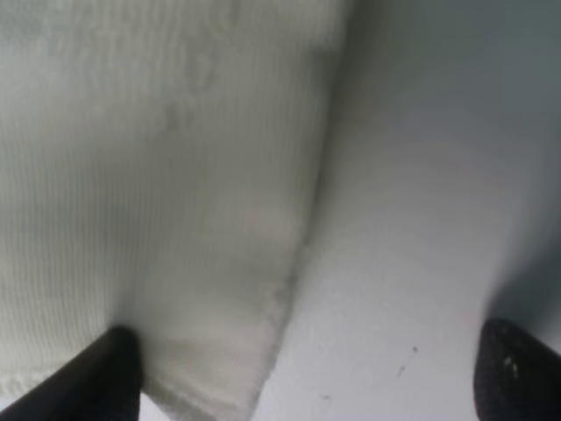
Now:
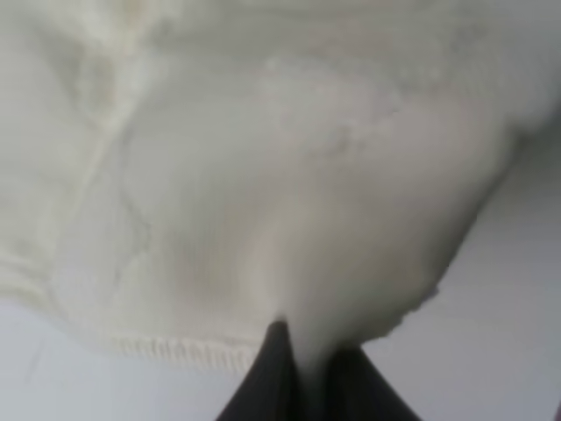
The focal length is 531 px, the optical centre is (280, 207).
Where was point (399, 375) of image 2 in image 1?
[384, 259]
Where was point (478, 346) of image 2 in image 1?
[484, 173]
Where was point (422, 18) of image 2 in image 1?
out of view
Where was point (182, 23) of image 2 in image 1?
out of view
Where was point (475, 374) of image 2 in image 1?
[496, 216]
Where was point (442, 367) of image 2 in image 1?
[442, 224]
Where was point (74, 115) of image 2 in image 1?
out of view
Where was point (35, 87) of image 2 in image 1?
out of view
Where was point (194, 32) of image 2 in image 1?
out of view
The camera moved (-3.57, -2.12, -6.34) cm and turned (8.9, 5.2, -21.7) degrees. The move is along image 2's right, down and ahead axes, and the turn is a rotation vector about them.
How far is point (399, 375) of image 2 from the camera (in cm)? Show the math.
Same point in image 1: (384, 259)
Lens distortion: small
Without the rotation = (384, 259) rotated by (-8.9, -5.2, 21.7) degrees = (296, 368)
Disparity in x = 296 - 399 = -103 px
Pixels from centre = 296 - 280 = 16 px
Depth = (focal length · move right - pixels from centre · move ahead) / disparity = (531 · (-3.57) - 16 · (-6.34)) / (-103) = (-1895.67 - (-101.44)) / (-103) = -1794.23 / (-103) = 17.4 cm
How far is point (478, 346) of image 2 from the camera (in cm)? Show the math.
Same point in image 1: (484, 173)
Lens distortion: small
Without the rotation = (484, 173) rotated by (-8.9, -5.2, 21.7) degrees = (416, 321)
Disparity in x = 416 - 478 = -62 px
Pixels from centre = 416 - 280 = 136 px
Depth = (focal length · move right - pixels from centre · move ahead) / disparity = (531 · (-3.57) - 136 · (-6.34)) / (-62) = (-1895.67 - (-862.24)) / (-62) = -1033.43 / (-62) = 16.7 cm
